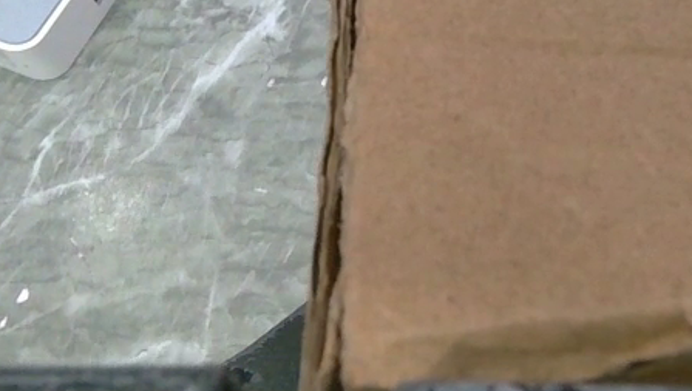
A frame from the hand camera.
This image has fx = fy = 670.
Judging by eye, the spot at column 169, row 204 is 25.2 cm from the camera.
In camera coordinates, the spot at column 251, row 125 has a depth of 26.1 cm.
The camera is separated from the spot at column 79, row 127 by 26.6 cm.
